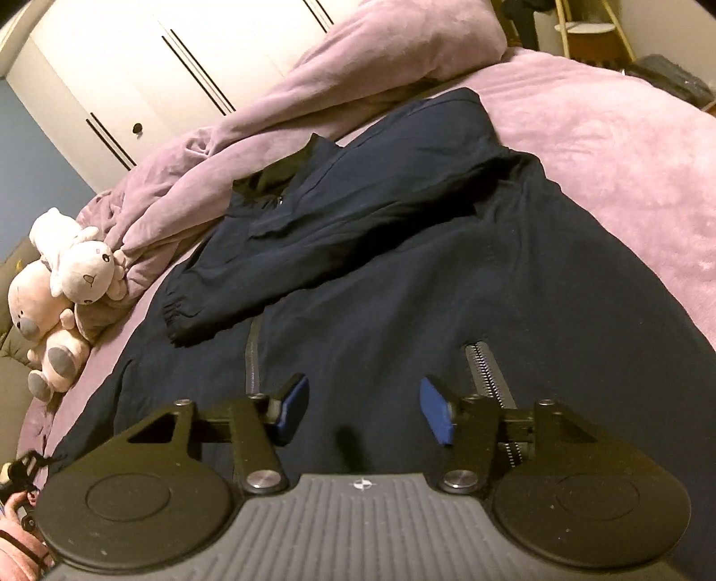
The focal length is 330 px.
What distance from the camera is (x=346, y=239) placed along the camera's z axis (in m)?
0.28

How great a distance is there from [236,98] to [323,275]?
2.05 m

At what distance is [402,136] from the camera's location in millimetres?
301

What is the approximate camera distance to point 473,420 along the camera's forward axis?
0.264ft

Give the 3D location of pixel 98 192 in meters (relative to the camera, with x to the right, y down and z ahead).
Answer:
(-2.052, -0.867, 1.879)

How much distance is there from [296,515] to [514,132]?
1.290 ft

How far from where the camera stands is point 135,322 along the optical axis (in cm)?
63.7

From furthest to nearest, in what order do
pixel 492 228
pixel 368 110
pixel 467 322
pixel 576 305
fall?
1. pixel 368 110
2. pixel 492 228
3. pixel 467 322
4. pixel 576 305

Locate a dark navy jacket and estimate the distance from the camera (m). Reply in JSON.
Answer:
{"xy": [448, 277], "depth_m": 0.232}

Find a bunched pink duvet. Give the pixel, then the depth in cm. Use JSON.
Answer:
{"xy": [313, 90], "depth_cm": 51.0}

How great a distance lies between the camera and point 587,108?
10.61 inches

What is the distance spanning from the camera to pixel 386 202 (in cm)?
27.1

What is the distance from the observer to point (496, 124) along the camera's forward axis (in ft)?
1.11

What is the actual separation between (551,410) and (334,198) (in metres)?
0.29

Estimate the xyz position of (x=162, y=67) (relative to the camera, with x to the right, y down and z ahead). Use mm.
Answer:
(-1260, -1498, 1418)

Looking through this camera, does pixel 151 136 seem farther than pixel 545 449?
Yes

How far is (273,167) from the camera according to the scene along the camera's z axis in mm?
540

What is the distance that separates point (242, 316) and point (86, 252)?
0.61m

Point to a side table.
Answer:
[590, 31]

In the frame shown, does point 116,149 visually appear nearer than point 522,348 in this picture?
No
